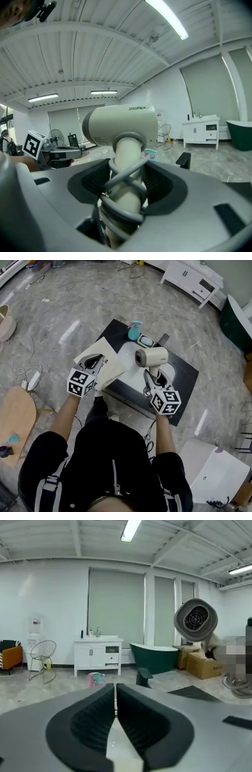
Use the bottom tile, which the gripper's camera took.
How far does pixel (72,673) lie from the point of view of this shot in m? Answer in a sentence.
Relative to the camera, pixel (72,673) sits at a depth of 2.45m.
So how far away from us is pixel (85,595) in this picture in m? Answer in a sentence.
From where the picture was taken, pixel (85,595) is about 2.57m away.
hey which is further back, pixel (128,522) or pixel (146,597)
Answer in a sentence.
From the camera's viewpoint, the farther of pixel (128,522) and pixel (146,597) is pixel (146,597).
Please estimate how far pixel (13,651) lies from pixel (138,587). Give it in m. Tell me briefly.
The real-world distance between pixel (13,651) and pixel (138,587) is approximately 3.41m.
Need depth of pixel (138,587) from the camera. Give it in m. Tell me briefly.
The photo places pixel (138,587) at a depth of 2.99m.
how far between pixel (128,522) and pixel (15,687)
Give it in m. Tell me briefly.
The estimated distance from pixel (15,687) to pixel (128,522) is 3.07m.
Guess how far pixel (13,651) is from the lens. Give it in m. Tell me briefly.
The camera sees pixel (13,651) at a depth of 1.97m.
